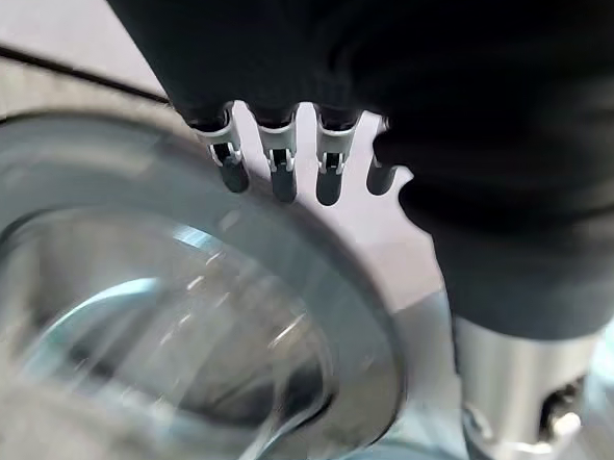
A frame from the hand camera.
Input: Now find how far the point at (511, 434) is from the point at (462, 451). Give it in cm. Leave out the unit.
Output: 31.6
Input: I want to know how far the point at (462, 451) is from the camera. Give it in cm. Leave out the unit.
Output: 31.0
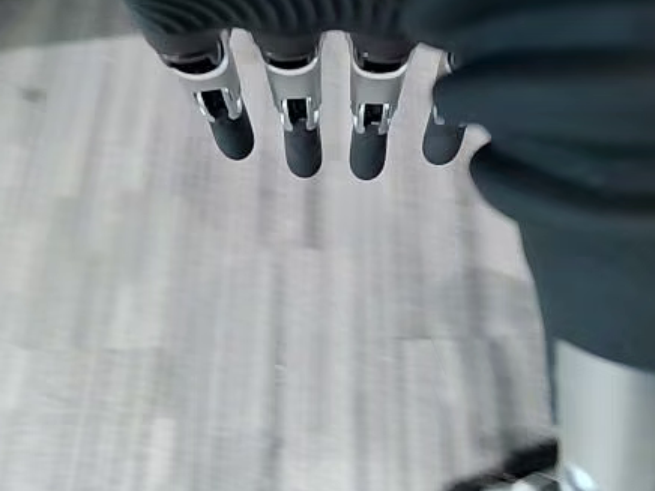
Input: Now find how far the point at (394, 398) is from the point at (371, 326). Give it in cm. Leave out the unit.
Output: 8.6
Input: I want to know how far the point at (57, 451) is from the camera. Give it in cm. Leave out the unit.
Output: 59.3
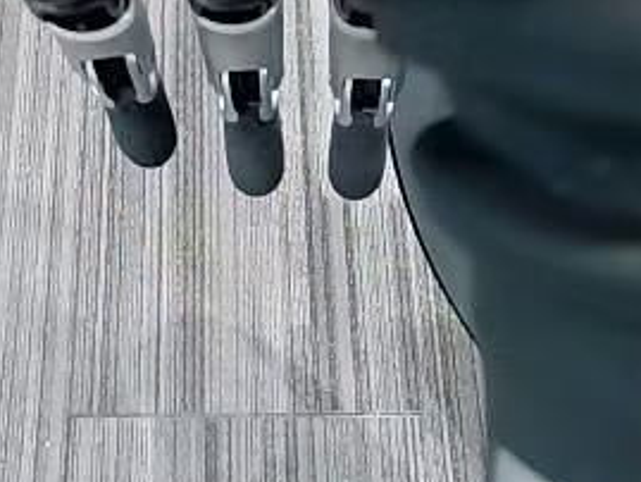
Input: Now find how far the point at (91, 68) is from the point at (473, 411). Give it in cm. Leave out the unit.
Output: 56.0
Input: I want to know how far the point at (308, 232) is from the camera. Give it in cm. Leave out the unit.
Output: 67.6
